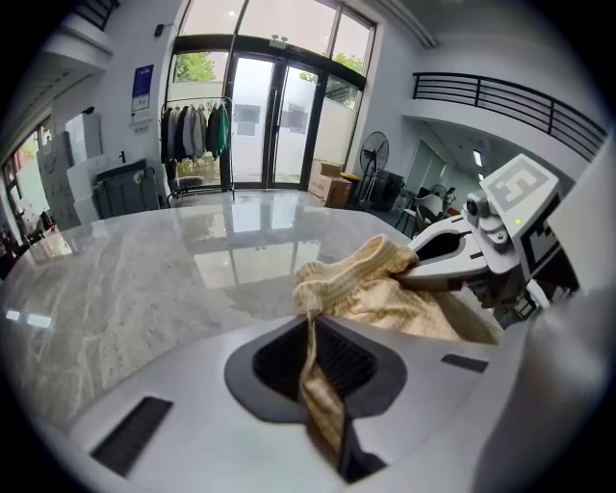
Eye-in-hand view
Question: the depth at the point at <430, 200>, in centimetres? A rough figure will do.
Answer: 171 centimetres

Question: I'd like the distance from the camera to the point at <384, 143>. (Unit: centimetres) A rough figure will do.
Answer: 197 centimetres

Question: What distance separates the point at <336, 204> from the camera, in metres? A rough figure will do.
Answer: 2.52 metres

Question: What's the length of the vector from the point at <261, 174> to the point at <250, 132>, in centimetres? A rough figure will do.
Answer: 76 centimetres

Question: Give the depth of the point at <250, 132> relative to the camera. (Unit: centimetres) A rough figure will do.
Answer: 194 centimetres

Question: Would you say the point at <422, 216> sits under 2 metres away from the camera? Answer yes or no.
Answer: yes

